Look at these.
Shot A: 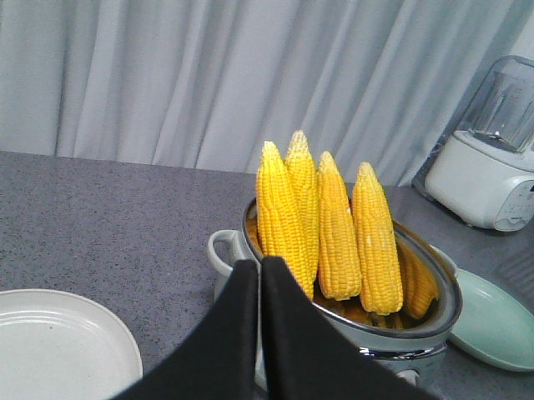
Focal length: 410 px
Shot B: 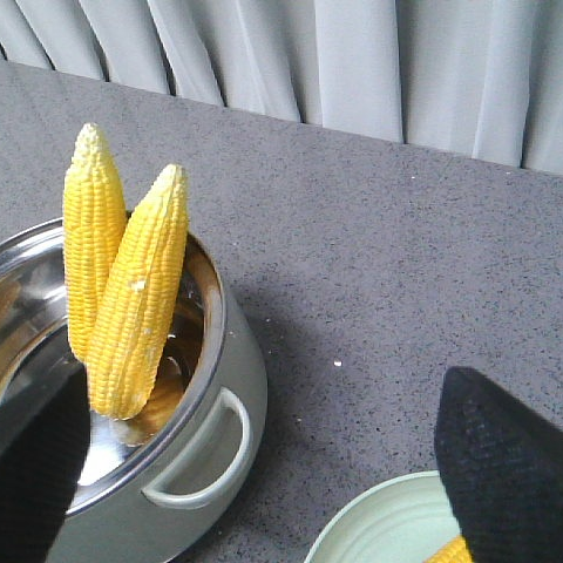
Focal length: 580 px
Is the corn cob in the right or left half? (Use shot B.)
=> left
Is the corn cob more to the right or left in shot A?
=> right
